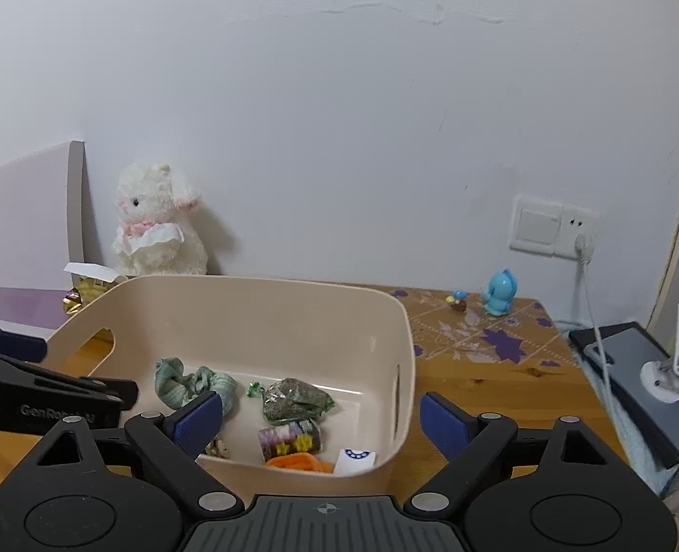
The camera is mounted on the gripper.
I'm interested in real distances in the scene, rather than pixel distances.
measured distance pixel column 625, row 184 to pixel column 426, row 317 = 46 cm
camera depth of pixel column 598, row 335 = 46 cm
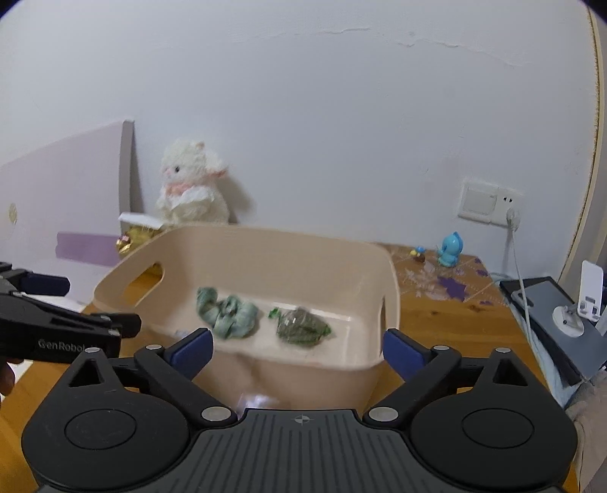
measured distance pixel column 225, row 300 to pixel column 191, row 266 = 8 cm
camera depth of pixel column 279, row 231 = 37 cm
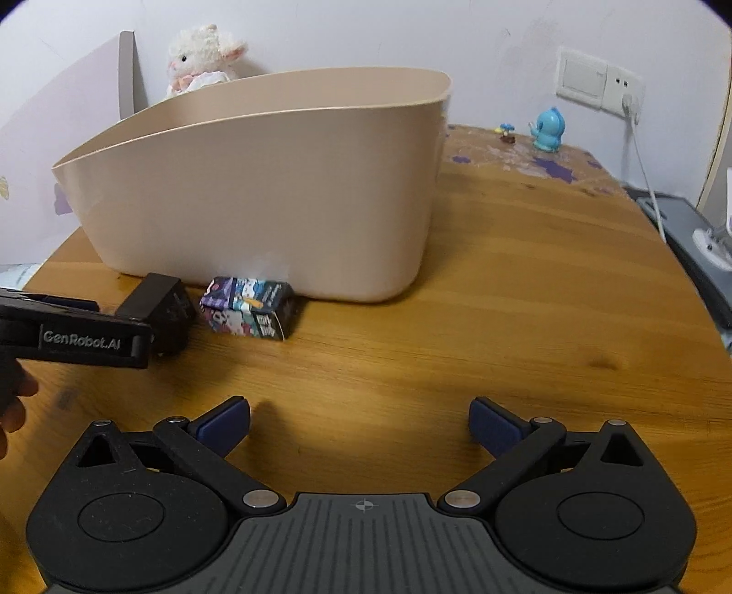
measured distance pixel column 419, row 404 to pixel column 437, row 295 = 8 cm
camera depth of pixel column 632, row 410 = 15 cm
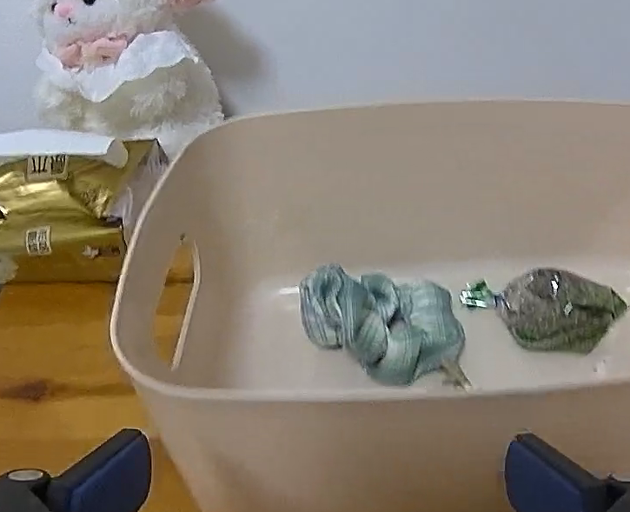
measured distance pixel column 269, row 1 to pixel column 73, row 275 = 31 cm
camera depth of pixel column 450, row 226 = 39 cm
